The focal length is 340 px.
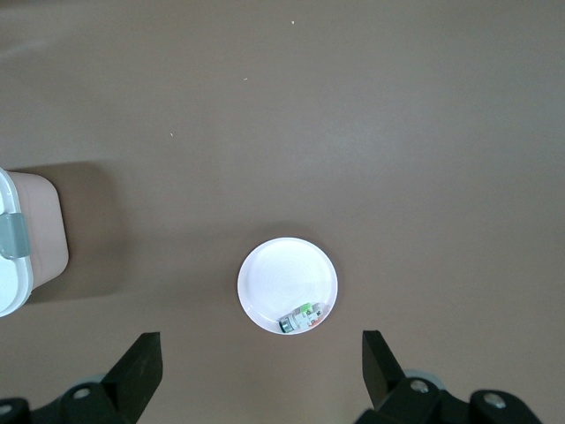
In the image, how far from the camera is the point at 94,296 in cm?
65.6

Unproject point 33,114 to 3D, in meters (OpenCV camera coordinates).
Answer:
(-0.460, -0.182, 0.622)

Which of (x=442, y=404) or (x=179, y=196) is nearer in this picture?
(x=442, y=404)

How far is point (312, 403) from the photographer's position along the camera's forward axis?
2.193 feet

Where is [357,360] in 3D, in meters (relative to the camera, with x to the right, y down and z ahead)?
(0.142, 0.285, 0.657)

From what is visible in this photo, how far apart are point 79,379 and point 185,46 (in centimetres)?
67.3

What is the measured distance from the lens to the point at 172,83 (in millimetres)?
611

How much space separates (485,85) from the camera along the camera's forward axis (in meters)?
0.60

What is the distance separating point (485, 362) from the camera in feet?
2.14

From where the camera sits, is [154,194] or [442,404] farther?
[154,194]

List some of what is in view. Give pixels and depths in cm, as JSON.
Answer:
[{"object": "pink plate", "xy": [282, 278], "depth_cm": 63.9}, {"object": "box", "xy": [11, 248], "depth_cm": 48.5}]

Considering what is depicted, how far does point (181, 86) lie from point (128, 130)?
0.13 meters

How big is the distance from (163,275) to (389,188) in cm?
45.3

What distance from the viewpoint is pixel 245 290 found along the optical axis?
638mm

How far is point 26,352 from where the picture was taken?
670 mm

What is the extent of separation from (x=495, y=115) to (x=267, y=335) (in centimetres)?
58.2

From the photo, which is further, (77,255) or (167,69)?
(77,255)

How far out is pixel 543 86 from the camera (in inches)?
23.49
